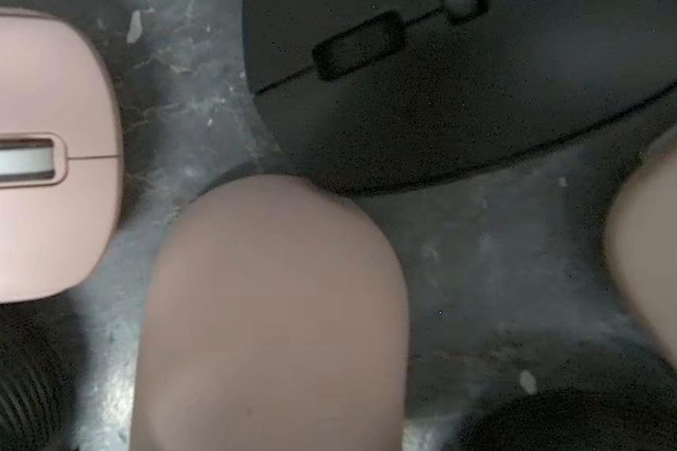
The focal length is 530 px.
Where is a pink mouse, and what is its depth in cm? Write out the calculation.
Location: (272, 387)
Endpoints: (133, 405), (404, 410)
Apparent size = sqrt((404 - 133)**2 + (410 - 405)**2) = 271 px
Physical size ~ 5.1 cm
Depth = focal length * physical size / apparent size = 530 * 5.1 / 271 = 10.0 cm
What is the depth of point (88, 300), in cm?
13.5
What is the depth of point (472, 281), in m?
0.121
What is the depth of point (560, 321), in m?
0.120
